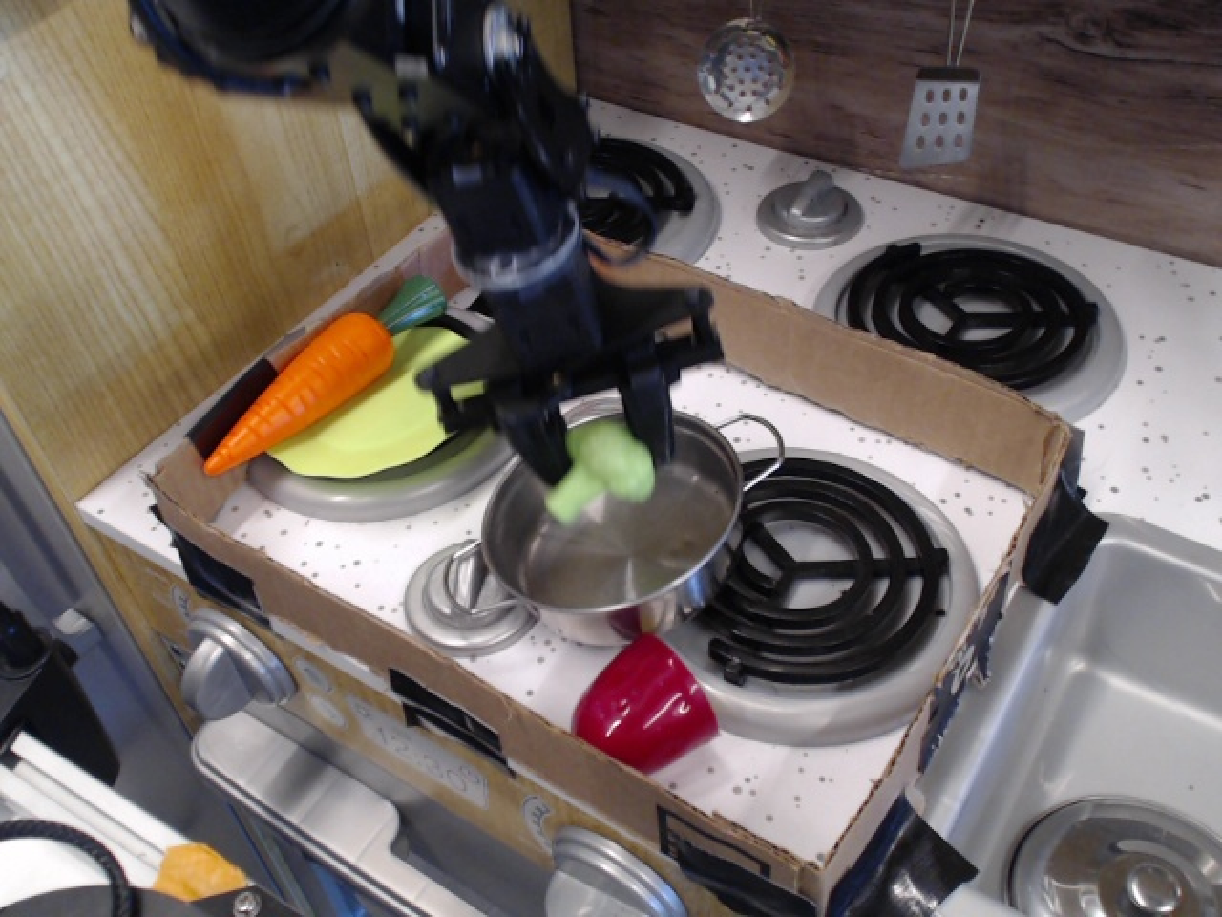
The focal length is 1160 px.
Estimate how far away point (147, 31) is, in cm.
23.3
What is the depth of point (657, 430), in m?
0.401
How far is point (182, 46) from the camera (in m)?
0.223
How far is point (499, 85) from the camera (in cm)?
28.2
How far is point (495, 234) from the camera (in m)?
0.332
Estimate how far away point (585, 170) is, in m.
0.338
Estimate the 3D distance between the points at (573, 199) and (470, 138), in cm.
3.3
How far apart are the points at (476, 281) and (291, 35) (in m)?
0.130
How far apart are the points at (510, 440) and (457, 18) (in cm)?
16.4
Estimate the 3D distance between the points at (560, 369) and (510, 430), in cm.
3.3
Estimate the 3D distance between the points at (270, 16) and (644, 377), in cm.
19.3
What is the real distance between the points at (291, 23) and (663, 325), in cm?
17.9
